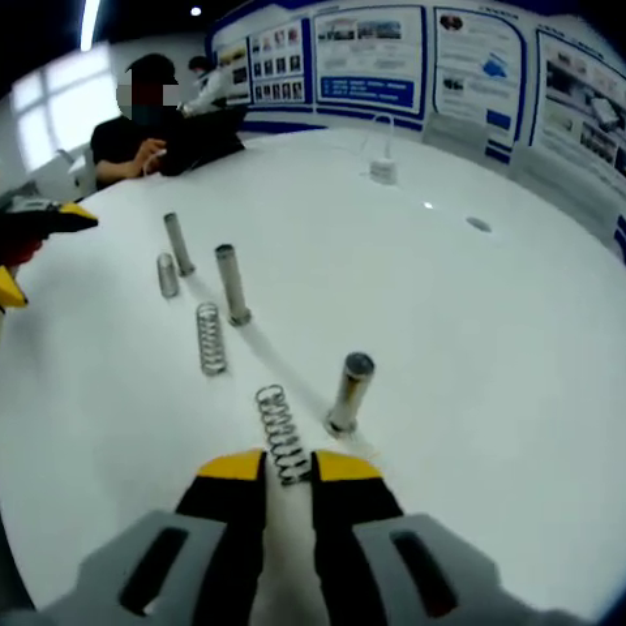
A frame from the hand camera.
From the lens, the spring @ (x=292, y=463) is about 12.3cm away.
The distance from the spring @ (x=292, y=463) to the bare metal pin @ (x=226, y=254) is 11.5cm.
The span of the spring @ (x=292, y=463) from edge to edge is 1.7cm.
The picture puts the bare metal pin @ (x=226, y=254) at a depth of 14.6cm.
